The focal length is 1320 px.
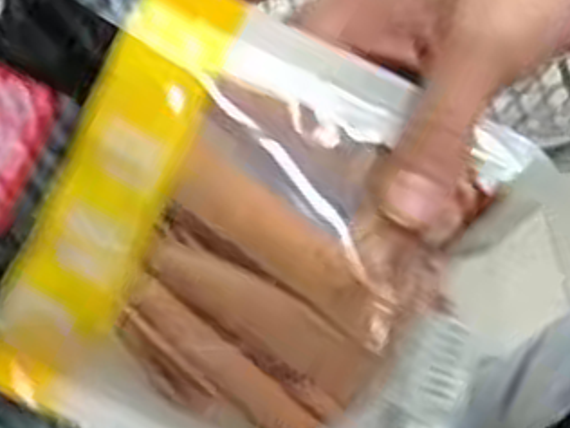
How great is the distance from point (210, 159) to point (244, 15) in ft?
0.150

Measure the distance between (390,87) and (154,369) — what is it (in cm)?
11.0

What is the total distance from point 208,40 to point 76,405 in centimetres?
11.8

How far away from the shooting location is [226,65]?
398 mm

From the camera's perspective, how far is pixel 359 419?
396mm

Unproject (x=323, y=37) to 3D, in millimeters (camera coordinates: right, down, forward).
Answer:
(12, -54, 404)

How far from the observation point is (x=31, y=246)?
0.383 metres

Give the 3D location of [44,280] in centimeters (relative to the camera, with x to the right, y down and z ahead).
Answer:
(-7.0, 1.9, 38.0)

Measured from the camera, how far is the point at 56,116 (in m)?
0.385

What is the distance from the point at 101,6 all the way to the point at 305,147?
0.075 metres

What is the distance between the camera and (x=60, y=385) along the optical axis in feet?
1.303

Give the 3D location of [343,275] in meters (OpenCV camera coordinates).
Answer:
(0.017, 0.018, 0.387)

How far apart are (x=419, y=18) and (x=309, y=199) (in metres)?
0.064

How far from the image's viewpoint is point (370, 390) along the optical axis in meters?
0.396

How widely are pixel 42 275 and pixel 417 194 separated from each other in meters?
0.112

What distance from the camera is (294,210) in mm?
394

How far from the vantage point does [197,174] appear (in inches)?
15.13

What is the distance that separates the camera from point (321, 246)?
390 millimetres
